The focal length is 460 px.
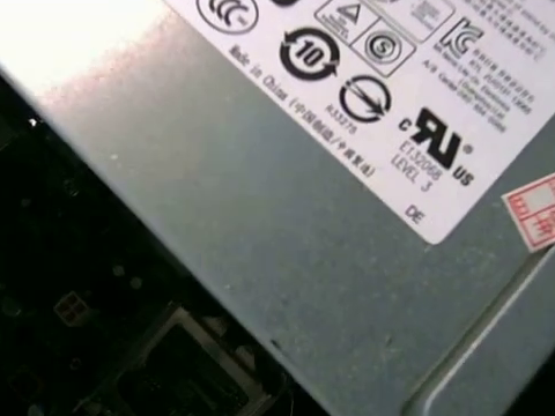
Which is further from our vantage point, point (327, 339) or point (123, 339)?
point (123, 339)

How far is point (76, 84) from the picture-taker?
0.168 ft

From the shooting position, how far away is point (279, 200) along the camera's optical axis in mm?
49

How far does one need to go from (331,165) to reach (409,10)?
0.022 m

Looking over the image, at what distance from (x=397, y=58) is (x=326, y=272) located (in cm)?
2.7

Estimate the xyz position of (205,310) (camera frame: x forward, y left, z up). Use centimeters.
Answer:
(18.4, 2.9, -4.1)

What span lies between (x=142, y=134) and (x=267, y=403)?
15.1cm

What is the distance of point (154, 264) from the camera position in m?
0.188

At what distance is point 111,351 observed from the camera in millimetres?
177

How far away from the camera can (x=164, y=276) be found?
0.613ft

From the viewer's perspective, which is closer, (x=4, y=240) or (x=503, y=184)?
(x=503, y=184)

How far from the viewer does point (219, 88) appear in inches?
2.03

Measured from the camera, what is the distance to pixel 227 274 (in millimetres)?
47

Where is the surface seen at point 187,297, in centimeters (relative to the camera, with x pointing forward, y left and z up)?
(18.5, 3.6, -3.6)

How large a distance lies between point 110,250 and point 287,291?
0.519ft

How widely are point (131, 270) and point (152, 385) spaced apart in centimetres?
4.6

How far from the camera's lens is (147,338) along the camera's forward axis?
0.589 feet

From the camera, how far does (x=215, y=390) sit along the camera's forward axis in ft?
0.576

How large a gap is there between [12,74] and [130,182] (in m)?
0.018

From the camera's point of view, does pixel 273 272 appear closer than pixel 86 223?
Yes

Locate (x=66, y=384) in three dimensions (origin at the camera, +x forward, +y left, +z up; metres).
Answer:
(0.173, 0.080, -0.067)
